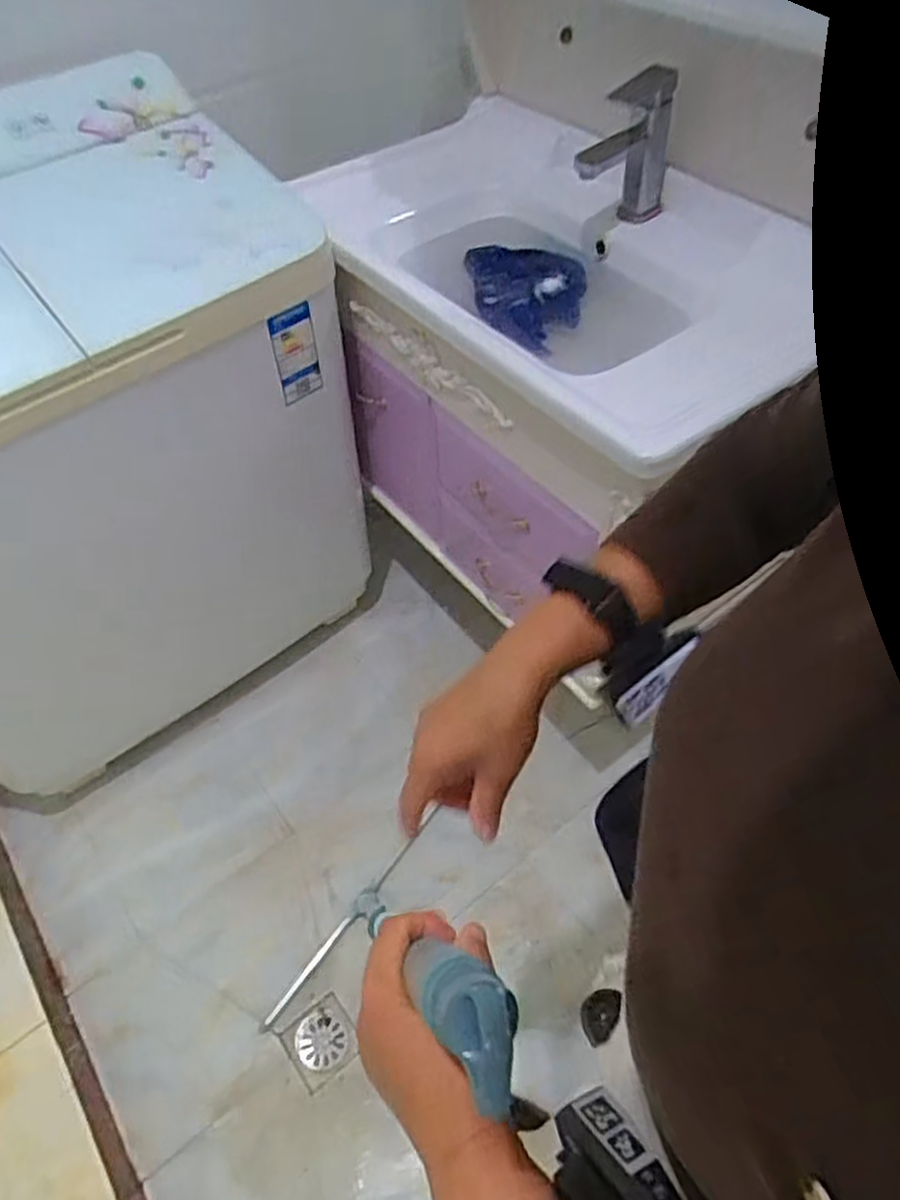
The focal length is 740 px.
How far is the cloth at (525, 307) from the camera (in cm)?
102.2
